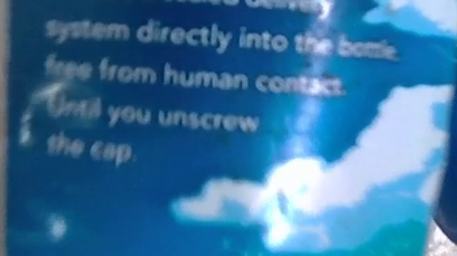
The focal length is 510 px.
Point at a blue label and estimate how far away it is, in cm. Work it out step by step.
Pixel: (231, 83)
Endpoints: (8, 77), (451, 80)
Span in the image = sqrt((451 - 8)^2 + (80 - 77)^2) = 443 px
Actual span: about 3.7 cm
Depth = focal length * actual span / span in the image = 510 * 3.7 / 443 = 4.3 cm
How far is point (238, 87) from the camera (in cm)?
4.0
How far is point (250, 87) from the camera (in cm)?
4.0
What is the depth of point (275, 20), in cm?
3.9
